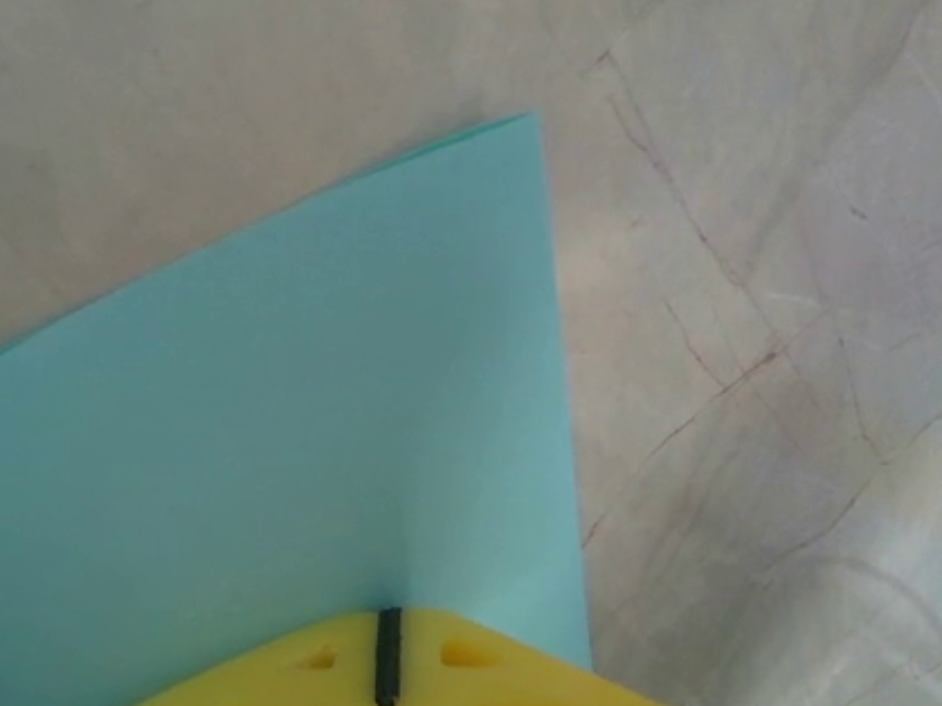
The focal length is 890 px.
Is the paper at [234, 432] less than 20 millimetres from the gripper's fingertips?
no

